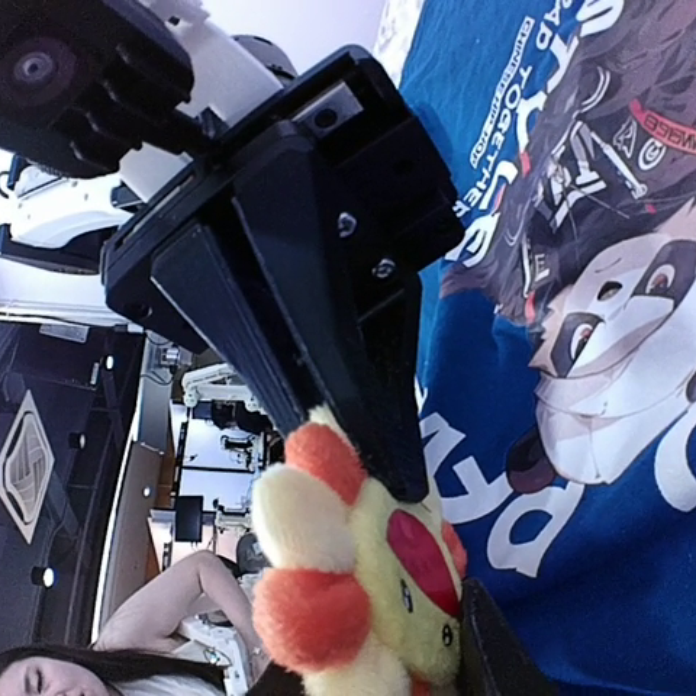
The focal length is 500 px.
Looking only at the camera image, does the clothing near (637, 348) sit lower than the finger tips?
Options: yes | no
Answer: no
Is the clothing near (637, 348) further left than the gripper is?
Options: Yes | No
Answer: No
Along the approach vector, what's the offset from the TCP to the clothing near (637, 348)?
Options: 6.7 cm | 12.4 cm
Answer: 6.7 cm
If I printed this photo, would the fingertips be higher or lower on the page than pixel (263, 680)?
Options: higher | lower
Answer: higher
